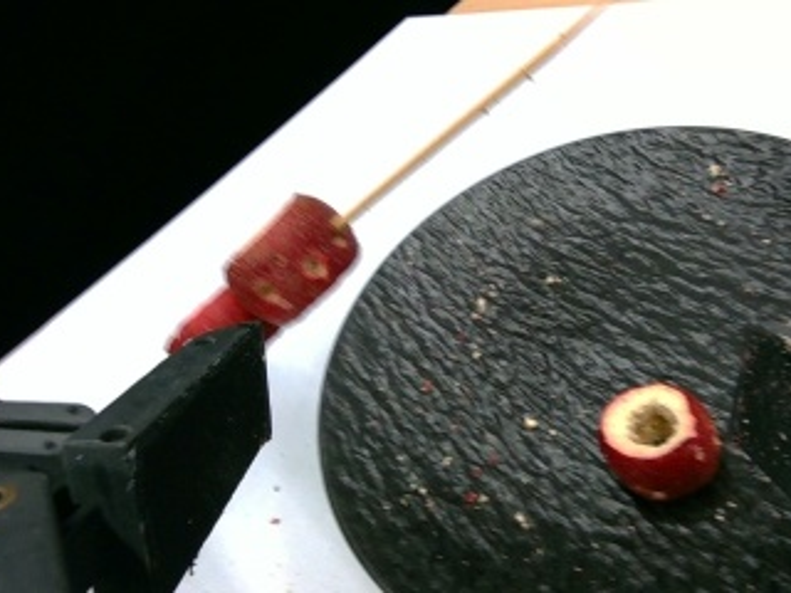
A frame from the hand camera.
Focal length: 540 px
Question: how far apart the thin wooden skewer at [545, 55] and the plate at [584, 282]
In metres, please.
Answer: About 0.225 m, straight-line.

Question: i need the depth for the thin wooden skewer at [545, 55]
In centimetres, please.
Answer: Close to 36.8 cm.

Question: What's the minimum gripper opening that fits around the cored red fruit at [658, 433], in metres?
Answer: I'd say 0.028 m.

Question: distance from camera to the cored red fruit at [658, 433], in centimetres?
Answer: Approximately 14.4 cm.

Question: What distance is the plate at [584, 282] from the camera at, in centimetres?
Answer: Around 21.1 cm.

